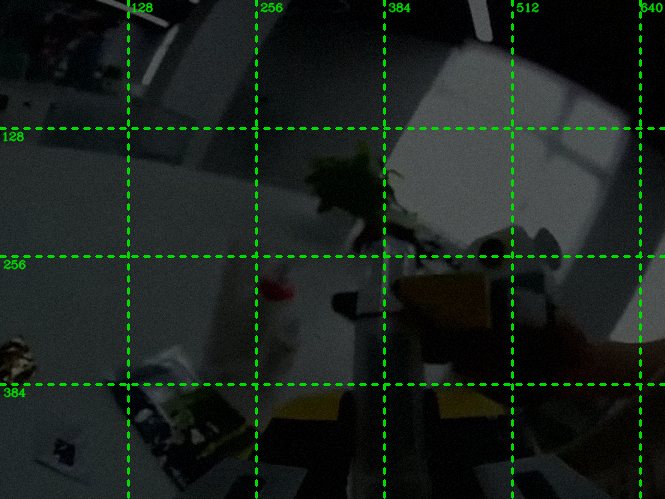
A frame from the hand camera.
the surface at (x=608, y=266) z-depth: 5 ft
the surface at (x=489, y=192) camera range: 7 ft
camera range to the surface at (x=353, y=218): 4 ft
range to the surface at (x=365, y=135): 8 ft
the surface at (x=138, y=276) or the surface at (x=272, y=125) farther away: The surface at (x=272, y=125)
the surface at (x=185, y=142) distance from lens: 6 ft
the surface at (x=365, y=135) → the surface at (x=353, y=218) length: 6 ft
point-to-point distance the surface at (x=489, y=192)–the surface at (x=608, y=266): 4 ft
